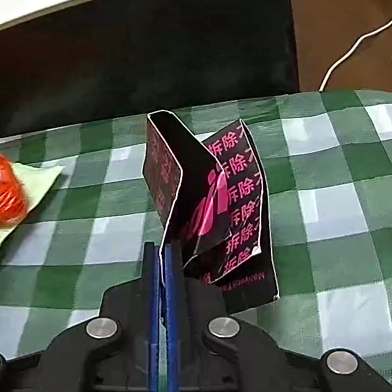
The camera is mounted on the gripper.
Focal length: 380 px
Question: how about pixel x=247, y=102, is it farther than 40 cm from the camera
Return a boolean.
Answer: false

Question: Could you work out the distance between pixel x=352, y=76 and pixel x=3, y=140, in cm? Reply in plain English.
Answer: Pixel x=352, y=76 and pixel x=3, y=140 sit about 72.0 cm from each other.

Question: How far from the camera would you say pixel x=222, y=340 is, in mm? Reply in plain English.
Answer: In camera coordinates, pixel x=222, y=340 has a depth of 78 mm.

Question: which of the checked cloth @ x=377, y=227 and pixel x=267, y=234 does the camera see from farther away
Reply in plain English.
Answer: Given the checked cloth @ x=377, y=227 and pixel x=267, y=234, the farther one from the lens is the checked cloth @ x=377, y=227.

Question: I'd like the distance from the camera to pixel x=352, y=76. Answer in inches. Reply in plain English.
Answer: The distance from the camera to pixel x=352, y=76 is 29.6 in.

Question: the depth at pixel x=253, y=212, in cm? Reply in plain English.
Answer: From where the picture was taken, pixel x=253, y=212 is about 13.0 cm away.

